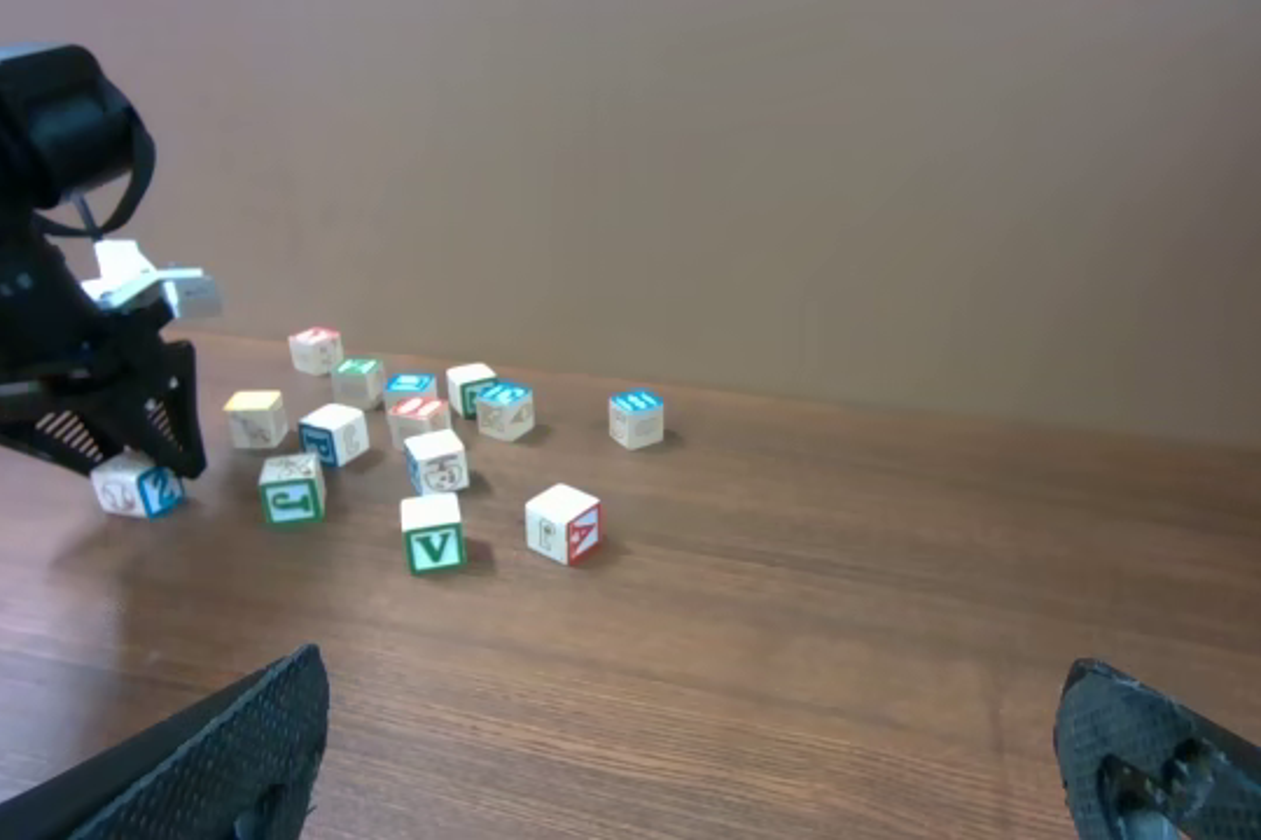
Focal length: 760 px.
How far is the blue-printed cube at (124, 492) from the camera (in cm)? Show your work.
Physical span: about 4.3 cm
Endpoints: (100, 505), (169, 470)
Span in pixels = sqrt((169 - 100)^2 + (505 - 470)^2) = 77 px
Distance = focal length * physical span / span in pixels = 760 * 4.3 / 77 = 42.4 cm
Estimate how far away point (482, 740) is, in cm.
30.4
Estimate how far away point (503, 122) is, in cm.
57.0
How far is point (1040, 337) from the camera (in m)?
0.559
